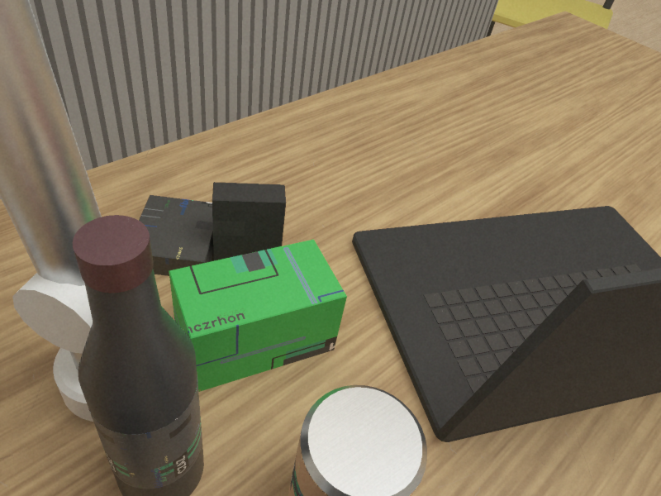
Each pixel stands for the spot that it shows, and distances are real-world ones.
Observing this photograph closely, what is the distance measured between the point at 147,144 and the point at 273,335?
55.7 centimetres

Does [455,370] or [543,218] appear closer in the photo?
[455,370]

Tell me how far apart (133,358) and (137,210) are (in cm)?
34.6

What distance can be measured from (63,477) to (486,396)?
296mm

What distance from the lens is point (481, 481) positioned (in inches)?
16.05

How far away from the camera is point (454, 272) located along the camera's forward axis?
54.7cm

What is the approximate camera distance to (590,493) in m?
0.412

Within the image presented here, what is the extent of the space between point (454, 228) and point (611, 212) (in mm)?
219

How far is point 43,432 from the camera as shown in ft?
1.278

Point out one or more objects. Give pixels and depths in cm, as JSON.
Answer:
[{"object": "laptop", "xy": [501, 296], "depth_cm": 53.1}, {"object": "box", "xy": [258, 311], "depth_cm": 39.8}, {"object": "bottle", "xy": [137, 364], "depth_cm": 25.5}]

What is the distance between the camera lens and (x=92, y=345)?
25.6 centimetres

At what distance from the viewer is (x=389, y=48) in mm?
1136

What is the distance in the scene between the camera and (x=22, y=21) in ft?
0.740

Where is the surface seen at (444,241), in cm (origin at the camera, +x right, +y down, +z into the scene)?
(12.5, -0.7, 57.9)

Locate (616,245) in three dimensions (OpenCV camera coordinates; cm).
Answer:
(33.1, -0.3, 61.5)

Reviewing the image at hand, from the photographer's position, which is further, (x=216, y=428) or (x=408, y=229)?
(x=408, y=229)

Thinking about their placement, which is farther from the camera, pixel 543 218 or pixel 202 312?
pixel 543 218

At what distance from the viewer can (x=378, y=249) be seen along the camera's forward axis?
1.825 ft
